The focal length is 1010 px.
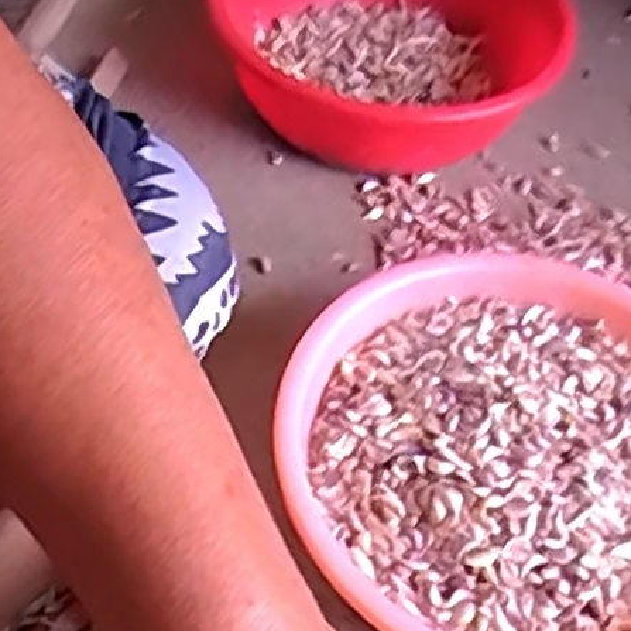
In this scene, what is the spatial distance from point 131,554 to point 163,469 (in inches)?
0.88

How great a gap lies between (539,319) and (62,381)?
0.622 metres

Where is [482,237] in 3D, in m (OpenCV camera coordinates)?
(0.166, -0.077, 1.021)

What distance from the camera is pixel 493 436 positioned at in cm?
74.6

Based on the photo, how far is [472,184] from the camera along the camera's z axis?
3.521 feet

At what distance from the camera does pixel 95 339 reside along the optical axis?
262mm

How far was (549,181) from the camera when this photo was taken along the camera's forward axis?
3.656 feet

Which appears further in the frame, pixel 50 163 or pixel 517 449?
pixel 517 449

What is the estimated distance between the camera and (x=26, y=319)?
0.855 feet

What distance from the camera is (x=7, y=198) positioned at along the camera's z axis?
0.875 ft

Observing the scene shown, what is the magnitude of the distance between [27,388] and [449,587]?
0.492m

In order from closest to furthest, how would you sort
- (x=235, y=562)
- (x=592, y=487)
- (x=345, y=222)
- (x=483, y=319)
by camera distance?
(x=235, y=562) < (x=592, y=487) < (x=483, y=319) < (x=345, y=222)

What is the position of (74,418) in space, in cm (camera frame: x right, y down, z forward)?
(-6.3, 2.7, 26.0)

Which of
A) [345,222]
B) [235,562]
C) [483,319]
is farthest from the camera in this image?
[345,222]

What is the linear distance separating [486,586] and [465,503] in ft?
0.191

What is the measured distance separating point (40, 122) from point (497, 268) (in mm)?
628

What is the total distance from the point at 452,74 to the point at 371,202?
22.6 cm

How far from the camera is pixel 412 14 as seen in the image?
1.204 metres

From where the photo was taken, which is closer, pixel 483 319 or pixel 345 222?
pixel 483 319

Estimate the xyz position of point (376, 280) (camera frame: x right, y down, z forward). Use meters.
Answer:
(0.051, -0.030, 0.861)

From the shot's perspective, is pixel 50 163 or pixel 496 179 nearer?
pixel 50 163

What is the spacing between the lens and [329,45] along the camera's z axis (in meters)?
1.161

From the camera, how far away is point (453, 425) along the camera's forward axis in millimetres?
749
